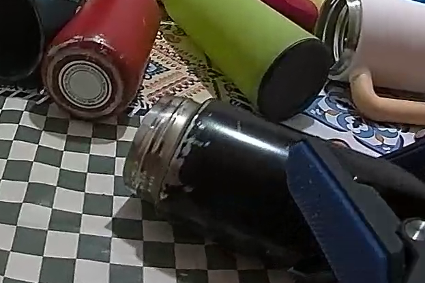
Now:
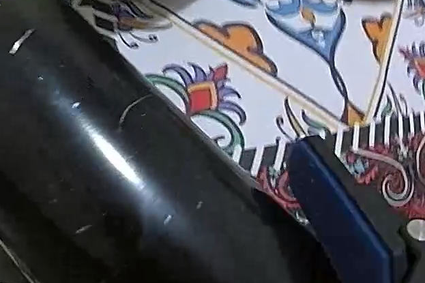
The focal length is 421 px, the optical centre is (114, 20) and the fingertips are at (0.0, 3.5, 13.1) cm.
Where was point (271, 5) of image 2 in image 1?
[356, 131]
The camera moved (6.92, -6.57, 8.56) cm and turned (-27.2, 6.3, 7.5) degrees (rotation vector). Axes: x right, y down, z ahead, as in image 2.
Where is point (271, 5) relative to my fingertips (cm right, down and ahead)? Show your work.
Match in image 1: (356, 131)
Lens distortion: too large to triangulate
Depth by eye ≈ 20.3 cm
Right of the camera ≈ 8.0 cm
Down from the camera ≈ -0.8 cm
Offset = (right, down, depth) - fingertips = (8.0, -0.8, 20.3) - (0.0, 3.5, 13.1) = (8.0, -4.3, 7.2) cm
Between the fingers? no
